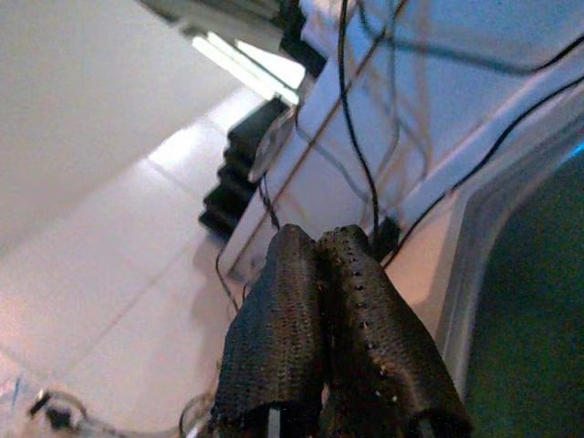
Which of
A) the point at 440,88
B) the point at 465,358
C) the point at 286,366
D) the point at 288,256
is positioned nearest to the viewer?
the point at 286,366

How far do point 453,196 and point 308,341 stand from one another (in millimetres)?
477

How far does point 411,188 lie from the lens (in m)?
0.54

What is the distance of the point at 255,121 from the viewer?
793 millimetres

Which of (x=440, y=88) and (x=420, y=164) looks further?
(x=420, y=164)

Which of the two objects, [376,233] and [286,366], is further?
[376,233]

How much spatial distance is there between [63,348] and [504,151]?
93.0 centimetres

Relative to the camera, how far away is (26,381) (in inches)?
30.09

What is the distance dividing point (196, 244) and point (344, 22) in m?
0.77

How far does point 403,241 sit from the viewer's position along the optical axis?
0.54m

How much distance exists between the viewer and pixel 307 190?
61.8 centimetres

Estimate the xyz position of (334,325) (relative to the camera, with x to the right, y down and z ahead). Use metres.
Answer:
(0.009, 0.020, 0.068)

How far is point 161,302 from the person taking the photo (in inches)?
36.51

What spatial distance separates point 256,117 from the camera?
80.3 cm

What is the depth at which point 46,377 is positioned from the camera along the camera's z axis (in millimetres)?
779

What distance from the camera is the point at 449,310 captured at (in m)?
0.33

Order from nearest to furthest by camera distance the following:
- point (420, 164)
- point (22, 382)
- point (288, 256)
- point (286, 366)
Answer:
point (286, 366)
point (288, 256)
point (420, 164)
point (22, 382)

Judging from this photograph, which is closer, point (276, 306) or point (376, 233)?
point (276, 306)

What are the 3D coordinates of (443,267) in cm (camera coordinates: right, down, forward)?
(16.8, 5.6, 39.5)

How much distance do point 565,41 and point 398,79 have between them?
0.518 feet

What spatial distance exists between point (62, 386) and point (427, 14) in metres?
0.94

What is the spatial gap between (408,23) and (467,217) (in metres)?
0.22

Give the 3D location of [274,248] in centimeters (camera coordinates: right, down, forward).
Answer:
(-0.4, 0.8, 8.9)
